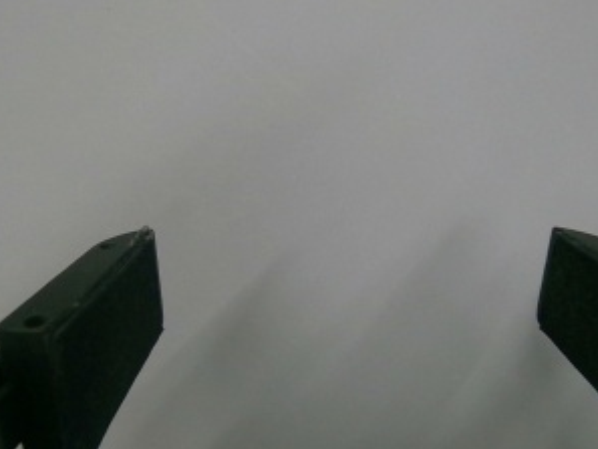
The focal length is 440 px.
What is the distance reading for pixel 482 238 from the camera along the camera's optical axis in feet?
0.408

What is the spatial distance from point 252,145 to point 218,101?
2.5 cm

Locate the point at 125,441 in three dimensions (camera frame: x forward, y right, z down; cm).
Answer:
(11.4, -4.5, 5.7)

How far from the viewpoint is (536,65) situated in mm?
148

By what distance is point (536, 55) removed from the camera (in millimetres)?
149

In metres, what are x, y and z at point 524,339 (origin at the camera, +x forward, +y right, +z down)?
(0.111, 0.058, 0.030)

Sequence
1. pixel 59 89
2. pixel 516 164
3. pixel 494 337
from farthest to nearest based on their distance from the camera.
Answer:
1. pixel 59 89
2. pixel 516 164
3. pixel 494 337

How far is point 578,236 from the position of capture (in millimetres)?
86

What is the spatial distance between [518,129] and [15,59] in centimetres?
20.2

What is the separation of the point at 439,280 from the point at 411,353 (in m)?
0.022

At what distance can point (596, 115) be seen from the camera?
0.447ft

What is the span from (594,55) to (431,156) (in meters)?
0.069

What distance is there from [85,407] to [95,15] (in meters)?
0.183

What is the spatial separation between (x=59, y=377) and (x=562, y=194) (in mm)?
132

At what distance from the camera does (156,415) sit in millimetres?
116

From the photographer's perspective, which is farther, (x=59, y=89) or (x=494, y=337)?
(x=59, y=89)

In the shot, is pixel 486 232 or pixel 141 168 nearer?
pixel 486 232

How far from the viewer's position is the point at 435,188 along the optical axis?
0.133 metres

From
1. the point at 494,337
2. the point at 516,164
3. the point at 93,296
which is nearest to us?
the point at 93,296

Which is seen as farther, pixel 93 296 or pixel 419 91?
pixel 419 91

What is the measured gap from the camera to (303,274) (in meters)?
0.127

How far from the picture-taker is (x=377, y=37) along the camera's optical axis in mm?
164

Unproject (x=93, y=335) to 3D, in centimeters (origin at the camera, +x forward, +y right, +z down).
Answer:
(6.9, -3.3, 1.8)
